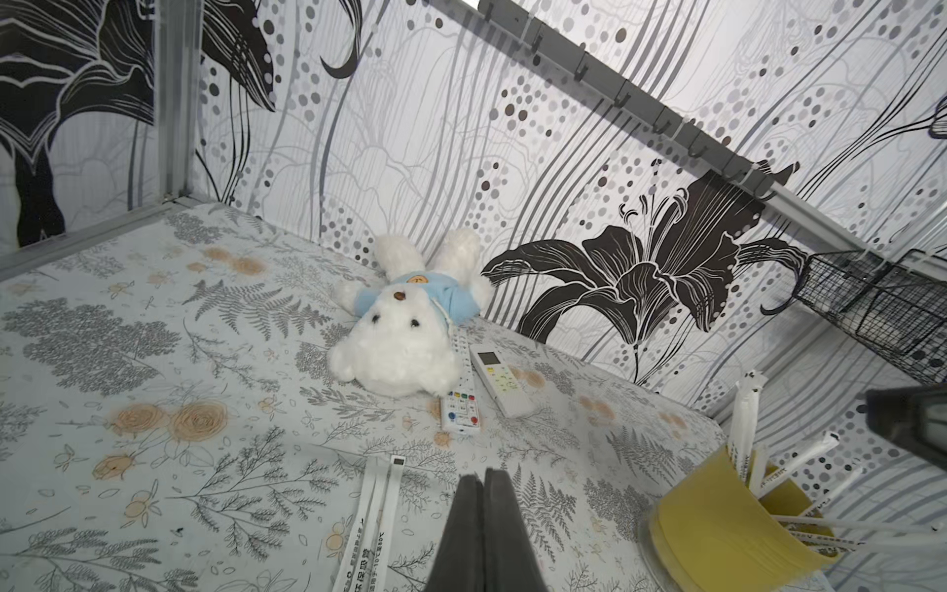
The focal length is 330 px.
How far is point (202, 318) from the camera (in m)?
0.373
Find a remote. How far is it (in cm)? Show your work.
Pixel: (514, 403)
Edges: (475, 345), (522, 415)
Size in pixels = √((522 - 475)² + (415 - 345)²) = 84 px
True size ≈ 12.5 cm
Distance from the camera = focal length × true size / size in pixels = 330 × 12.5 / 84 = 49.1 cm
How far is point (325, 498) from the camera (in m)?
0.294
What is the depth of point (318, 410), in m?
0.353
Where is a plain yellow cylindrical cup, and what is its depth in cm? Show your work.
Pixel: (721, 545)
Edges: (659, 560), (804, 493)
Size in pixels = √((804 - 659)² + (560 - 493)²) = 160 px
True size ≈ 17.1 cm
Distance from the camera = focal length × true size / size in pixels = 330 × 17.1 / 160 = 35.3 cm
